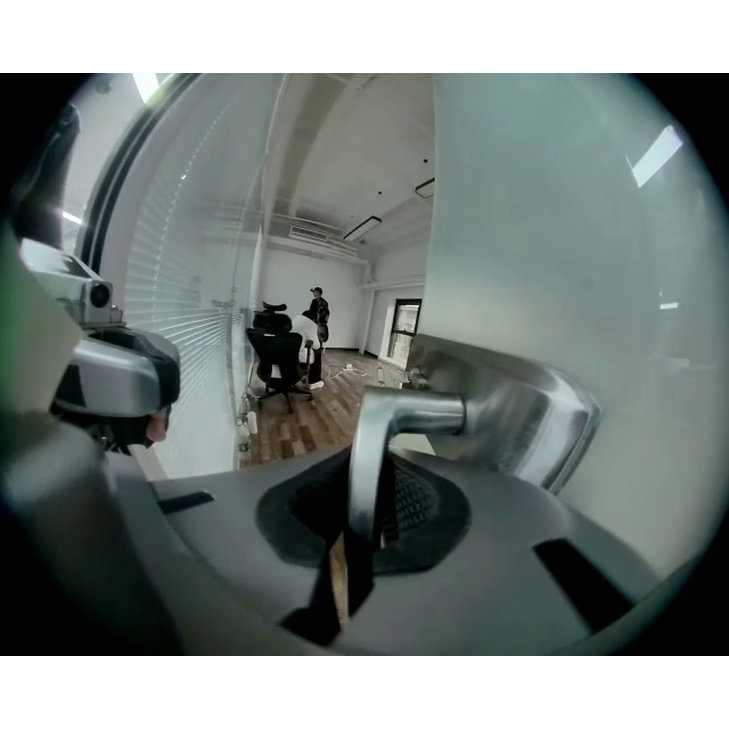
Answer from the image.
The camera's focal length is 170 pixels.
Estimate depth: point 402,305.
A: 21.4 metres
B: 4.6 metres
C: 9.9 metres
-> B
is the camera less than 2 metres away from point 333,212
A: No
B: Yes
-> A
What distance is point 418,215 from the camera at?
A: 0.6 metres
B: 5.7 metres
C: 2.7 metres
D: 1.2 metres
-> C
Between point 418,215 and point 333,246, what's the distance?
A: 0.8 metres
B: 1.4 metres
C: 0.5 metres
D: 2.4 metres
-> D
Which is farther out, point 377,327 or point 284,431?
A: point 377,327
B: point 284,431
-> A
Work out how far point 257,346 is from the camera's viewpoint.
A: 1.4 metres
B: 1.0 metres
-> A
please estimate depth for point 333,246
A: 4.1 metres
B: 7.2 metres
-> A
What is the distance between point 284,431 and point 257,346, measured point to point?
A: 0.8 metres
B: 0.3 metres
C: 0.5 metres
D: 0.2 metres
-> A
